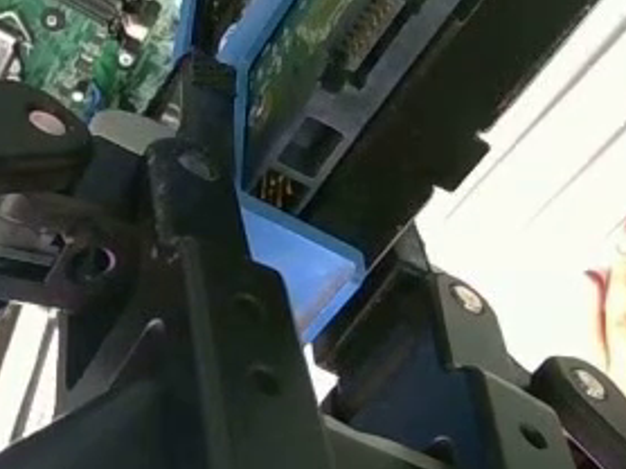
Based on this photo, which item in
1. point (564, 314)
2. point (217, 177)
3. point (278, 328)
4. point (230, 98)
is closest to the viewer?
point (278, 328)

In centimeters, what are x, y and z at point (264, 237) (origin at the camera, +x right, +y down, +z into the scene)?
(-0.7, 0.0, 12.4)

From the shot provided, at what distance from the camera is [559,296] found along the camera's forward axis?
1.793 ft

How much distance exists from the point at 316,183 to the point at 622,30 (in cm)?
36.1

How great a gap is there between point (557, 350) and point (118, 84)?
0.318m

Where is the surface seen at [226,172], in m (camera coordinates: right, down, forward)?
(-0.012, -0.008, 0.118)

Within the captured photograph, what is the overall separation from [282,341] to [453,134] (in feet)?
0.145

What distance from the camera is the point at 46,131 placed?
10.7 centimetres

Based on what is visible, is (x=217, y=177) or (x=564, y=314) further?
(x=564, y=314)

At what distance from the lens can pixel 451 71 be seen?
11.5 cm

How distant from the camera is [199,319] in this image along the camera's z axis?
0.283ft

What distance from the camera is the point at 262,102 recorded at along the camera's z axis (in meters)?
0.142

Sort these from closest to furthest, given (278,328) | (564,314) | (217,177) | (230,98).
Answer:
(278,328)
(217,177)
(230,98)
(564,314)

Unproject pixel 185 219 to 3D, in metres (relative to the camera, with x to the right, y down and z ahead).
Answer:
(-0.015, -0.002, 0.104)

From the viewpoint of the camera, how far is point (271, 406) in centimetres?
8.1

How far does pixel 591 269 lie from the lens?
0.534 m

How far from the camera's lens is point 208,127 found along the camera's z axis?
0.129m

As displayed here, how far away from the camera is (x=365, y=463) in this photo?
92mm

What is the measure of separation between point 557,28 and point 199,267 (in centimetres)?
5.3

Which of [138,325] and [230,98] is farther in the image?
[230,98]

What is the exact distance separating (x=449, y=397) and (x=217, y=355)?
0.123 feet

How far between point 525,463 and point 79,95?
373mm
